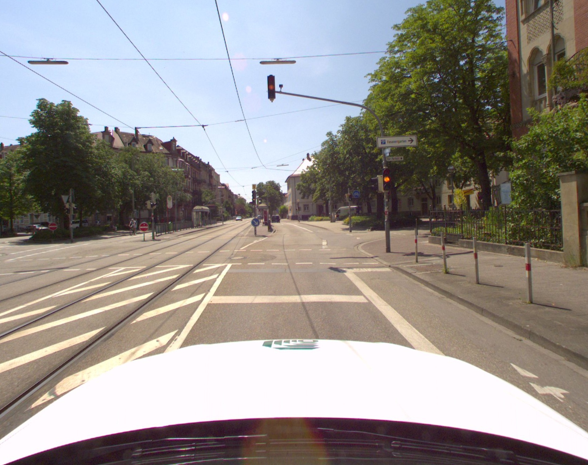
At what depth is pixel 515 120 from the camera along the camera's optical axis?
16.9 meters

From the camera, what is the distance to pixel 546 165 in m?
8.68

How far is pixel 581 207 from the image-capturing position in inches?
295

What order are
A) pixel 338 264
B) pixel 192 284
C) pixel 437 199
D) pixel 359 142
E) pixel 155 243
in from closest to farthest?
pixel 192 284 < pixel 338 264 < pixel 155 243 < pixel 359 142 < pixel 437 199

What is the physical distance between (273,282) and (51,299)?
4.40 metres

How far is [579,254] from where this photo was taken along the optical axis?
7607 millimetres

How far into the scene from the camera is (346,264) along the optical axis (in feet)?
35.0

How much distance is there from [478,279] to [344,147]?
25910 mm

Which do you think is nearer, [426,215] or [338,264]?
[338,264]

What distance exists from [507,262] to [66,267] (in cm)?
1351

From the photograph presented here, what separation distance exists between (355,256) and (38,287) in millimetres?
9500

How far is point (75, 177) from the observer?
3183cm

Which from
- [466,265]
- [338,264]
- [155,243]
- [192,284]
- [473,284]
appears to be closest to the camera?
[473,284]

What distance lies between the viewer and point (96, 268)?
10829mm

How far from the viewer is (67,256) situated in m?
16.5

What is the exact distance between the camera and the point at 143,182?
4897 cm

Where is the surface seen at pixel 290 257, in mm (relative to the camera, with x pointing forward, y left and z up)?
(12393, 145, -849)

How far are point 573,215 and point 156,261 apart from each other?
11983mm

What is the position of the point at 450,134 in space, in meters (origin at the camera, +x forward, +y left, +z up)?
(21.40, -9.81, 6.14)

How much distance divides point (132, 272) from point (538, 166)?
1134 centimetres

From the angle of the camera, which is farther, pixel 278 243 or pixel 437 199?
pixel 437 199

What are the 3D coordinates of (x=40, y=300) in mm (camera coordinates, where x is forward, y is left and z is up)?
(6491, 4855, -1268)

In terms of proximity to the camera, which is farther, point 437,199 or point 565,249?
point 437,199
